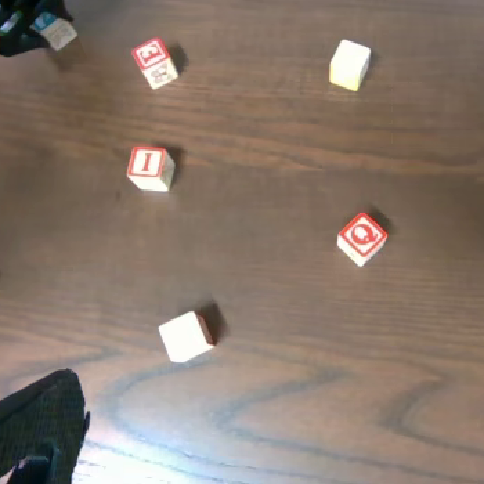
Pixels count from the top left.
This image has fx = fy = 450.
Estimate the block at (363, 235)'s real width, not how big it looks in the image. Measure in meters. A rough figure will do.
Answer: 0.04 m.
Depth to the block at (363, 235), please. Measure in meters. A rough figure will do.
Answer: 0.37 m.
